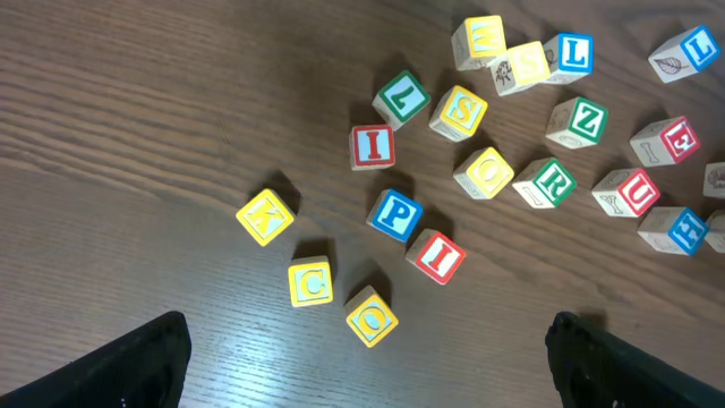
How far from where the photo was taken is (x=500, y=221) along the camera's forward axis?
1.028ft

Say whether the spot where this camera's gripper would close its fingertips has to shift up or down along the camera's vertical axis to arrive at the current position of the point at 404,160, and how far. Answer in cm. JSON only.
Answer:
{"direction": "up", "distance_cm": 7.0}

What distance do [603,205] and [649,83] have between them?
12.3cm

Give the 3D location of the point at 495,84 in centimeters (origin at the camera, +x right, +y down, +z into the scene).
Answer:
(11.1, -10.2, 31.2)

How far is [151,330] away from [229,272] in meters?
0.209

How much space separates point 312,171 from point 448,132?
11.2 cm

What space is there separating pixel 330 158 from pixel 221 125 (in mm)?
87

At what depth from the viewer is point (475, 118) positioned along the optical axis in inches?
10.98

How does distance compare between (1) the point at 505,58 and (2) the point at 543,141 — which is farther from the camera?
(2) the point at 543,141

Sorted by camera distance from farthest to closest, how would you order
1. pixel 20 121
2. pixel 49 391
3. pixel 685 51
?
1. pixel 685 51
2. pixel 20 121
3. pixel 49 391

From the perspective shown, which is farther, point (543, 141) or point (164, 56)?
point (543, 141)

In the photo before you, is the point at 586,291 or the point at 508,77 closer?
the point at 508,77

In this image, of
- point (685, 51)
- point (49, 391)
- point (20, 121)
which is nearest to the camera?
point (49, 391)

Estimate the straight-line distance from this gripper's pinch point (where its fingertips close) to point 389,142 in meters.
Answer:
0.193

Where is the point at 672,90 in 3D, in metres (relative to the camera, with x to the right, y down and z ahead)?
(0.283, -0.106, 0.336)

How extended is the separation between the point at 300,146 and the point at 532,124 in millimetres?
199

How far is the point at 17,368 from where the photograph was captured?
264 mm

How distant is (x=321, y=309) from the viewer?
29.4 centimetres

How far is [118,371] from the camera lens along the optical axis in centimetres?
7.3

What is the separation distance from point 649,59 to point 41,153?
1.670ft

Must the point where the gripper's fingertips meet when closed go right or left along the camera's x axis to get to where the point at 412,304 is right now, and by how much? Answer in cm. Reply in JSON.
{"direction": "right", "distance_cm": 4.0}

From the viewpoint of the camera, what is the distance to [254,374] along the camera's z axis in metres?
0.287

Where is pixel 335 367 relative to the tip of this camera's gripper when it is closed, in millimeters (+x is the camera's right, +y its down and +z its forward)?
(-23, 97, 200)

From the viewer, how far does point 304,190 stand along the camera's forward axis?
0.957ft

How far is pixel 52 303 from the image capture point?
0.267m

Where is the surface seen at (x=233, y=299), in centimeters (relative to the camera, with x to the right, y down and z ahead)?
(-10.2, 7.4, 28.5)

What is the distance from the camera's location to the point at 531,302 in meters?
0.318
